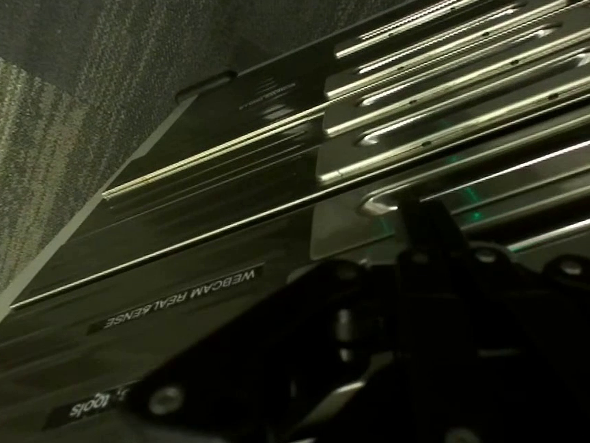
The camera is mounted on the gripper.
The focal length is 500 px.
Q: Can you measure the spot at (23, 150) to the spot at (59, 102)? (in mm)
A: 138 mm
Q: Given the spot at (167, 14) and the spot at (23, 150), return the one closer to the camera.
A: the spot at (167, 14)
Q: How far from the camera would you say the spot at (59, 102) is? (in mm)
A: 1041 mm
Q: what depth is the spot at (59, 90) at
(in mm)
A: 1029 mm
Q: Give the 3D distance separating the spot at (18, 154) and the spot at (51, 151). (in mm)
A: 69 mm
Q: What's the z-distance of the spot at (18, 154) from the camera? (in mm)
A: 1101 mm
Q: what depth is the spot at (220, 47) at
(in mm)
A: 963 mm
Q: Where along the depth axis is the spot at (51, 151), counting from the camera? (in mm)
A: 1091 mm
